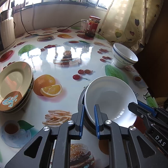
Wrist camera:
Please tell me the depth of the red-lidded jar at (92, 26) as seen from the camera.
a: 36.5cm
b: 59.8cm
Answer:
a
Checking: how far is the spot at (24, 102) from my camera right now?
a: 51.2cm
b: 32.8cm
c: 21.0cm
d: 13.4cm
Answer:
d
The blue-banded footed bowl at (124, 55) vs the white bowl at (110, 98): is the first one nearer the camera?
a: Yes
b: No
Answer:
b
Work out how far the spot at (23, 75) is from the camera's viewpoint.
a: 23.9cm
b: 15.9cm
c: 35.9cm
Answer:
b
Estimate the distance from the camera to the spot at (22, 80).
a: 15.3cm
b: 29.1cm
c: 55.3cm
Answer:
a
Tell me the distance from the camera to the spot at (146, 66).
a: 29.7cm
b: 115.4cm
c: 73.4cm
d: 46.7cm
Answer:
c
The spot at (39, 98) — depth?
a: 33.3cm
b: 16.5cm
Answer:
b
